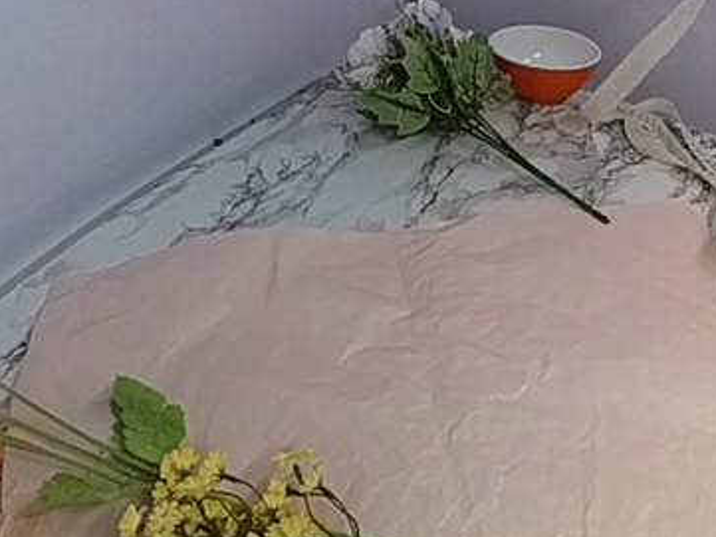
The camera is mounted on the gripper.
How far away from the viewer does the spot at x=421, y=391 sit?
39.7 centimeters
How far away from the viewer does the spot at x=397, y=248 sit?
49.8 centimeters
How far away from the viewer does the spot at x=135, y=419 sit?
37.0 centimeters
